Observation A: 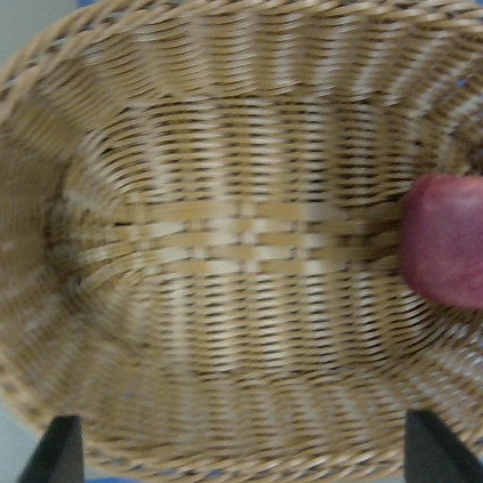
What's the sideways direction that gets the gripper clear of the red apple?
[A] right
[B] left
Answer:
B
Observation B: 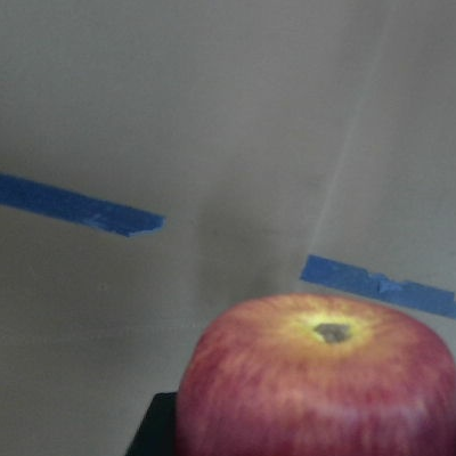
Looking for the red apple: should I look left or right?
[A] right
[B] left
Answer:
A
